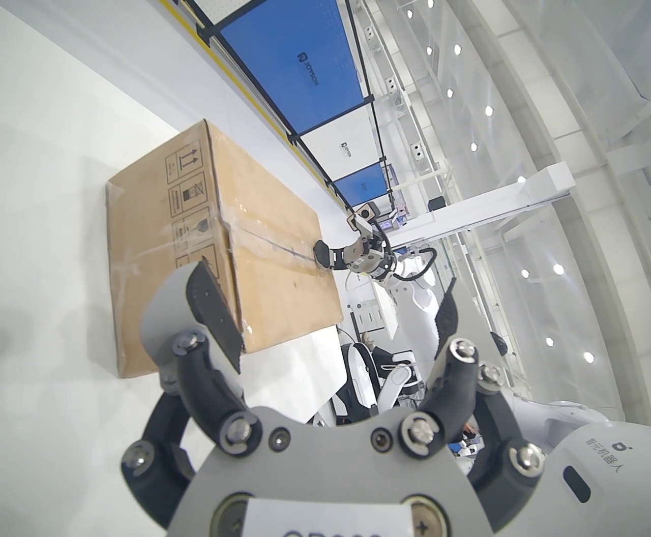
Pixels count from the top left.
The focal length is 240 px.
<question>The box seen at (274, 244) — depth, in centimeters? Just the number.</question>
<answer>32</answer>
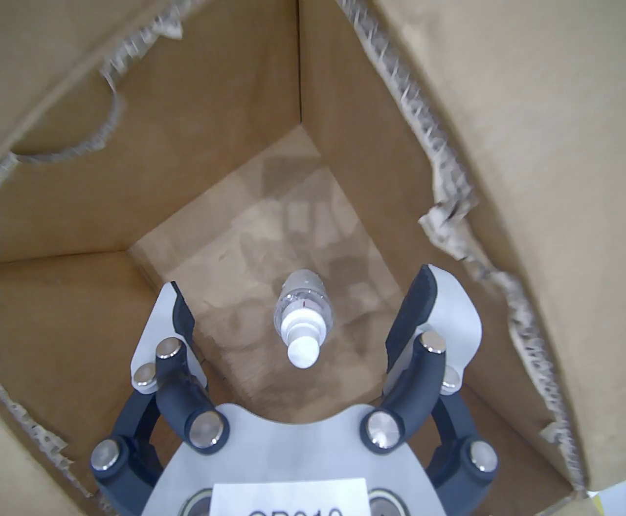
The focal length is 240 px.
<question>The spot at pixel (94, 272) — depth, in centimeters? Just the number.</question>
<answer>19</answer>
